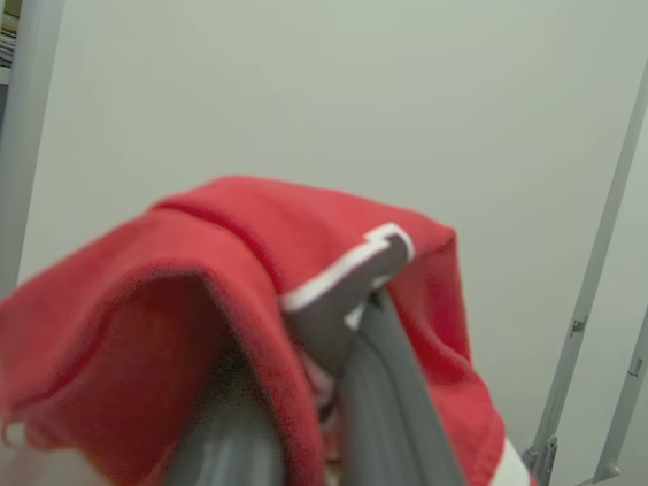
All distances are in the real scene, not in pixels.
<question>Determine the distance from pixel (x=604, y=331) to pixel (x=61, y=40). Don't use digits.</question>
<answer>One hundred nine centimetres</answer>
<question>Which of the two, pixel (x=604, y=331) or pixel (x=492, y=198), is further from the camera?</question>
<answer>Pixel (x=604, y=331)</answer>
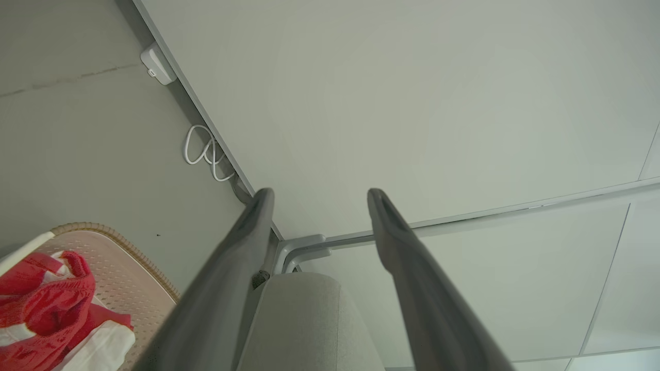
<question>Determine the distance from pixel (x=73, y=32) to pixel (x=383, y=309). Don't use digits.</question>
<answer>One hundred thirty-nine centimetres</answer>
<question>Which of the two, pixel (x=495, y=299) or pixel (x=71, y=81), is further from the camera?</question>
<answer>Pixel (x=495, y=299)</answer>
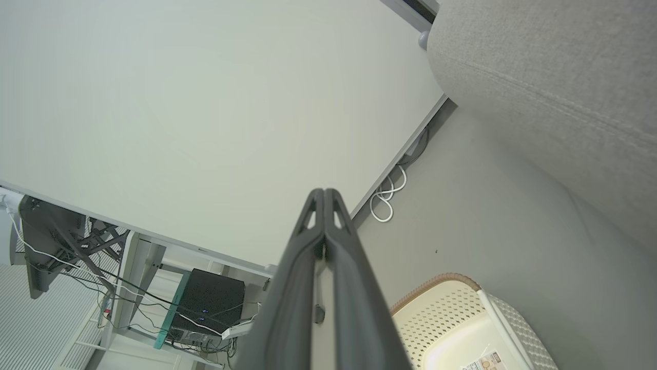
<question>Determine the distance from pixel (x=209, y=233) to pixel (x=526, y=223). Don't use digits.</question>
<answer>Ninety-two centimetres</answer>
<question>Which of the two, pixel (x=267, y=15) or pixel (x=209, y=233), is further from the camera?</question>
<answer>Pixel (x=209, y=233)</answer>
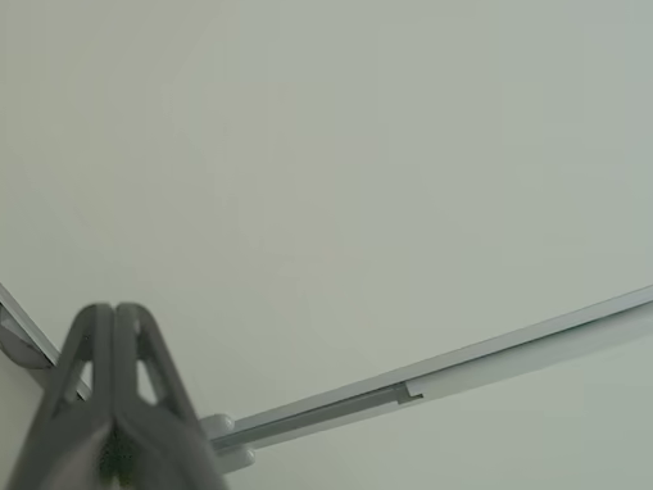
<question>Determine the distance from pixel (x=166, y=3) to pixel (x=509, y=66). Don't use digits.</question>
<answer>Thirty-five centimetres</answer>
<question>Which of the two, pixel (x=530, y=286) or pixel (x=509, y=66), is further from the camera?</question>
<answer>Pixel (x=530, y=286)</answer>
